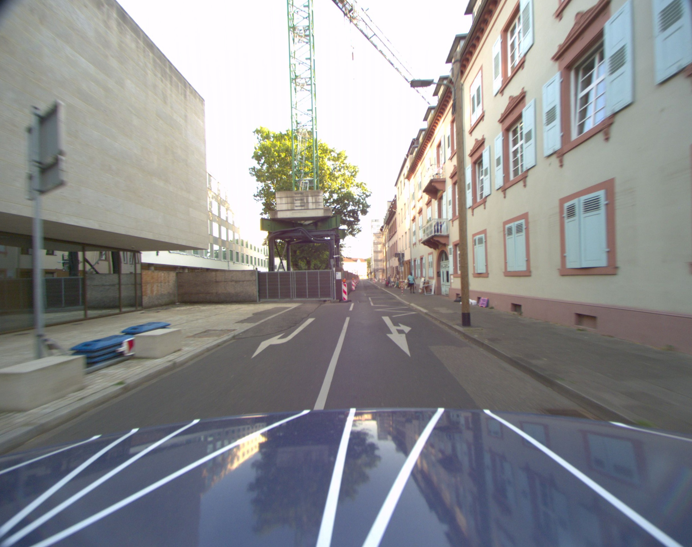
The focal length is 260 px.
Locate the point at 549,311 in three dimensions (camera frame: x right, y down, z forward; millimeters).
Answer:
(5559, 1046, 6929)

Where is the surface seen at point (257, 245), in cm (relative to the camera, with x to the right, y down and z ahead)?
(-2020, -629, 6043)

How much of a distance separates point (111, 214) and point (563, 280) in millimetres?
12978

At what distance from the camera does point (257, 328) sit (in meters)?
8.79

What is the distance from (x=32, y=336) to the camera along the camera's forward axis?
3947 millimetres

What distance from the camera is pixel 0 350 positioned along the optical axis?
6.60m

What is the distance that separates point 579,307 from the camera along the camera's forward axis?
19.7ft

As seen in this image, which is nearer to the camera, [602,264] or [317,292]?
[602,264]

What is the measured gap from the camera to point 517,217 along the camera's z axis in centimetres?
831

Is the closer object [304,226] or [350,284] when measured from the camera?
[304,226]

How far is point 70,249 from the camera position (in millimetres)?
11046

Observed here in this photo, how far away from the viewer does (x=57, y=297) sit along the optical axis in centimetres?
1558

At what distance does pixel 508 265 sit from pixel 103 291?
21200 mm

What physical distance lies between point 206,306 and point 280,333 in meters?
10.8

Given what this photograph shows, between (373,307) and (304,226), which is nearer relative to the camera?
(373,307)

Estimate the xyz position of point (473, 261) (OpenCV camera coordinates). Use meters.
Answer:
(5.89, -0.54, 11.86)

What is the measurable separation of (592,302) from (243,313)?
1242cm

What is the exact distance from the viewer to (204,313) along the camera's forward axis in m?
12.5

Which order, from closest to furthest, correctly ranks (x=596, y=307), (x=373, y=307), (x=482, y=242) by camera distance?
1. (x=596, y=307)
2. (x=482, y=242)
3. (x=373, y=307)

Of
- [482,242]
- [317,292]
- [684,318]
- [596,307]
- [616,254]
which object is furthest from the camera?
[317,292]

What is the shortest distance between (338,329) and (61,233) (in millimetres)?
8128

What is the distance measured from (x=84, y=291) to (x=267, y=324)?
1422 cm

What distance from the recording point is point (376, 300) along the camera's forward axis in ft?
59.0
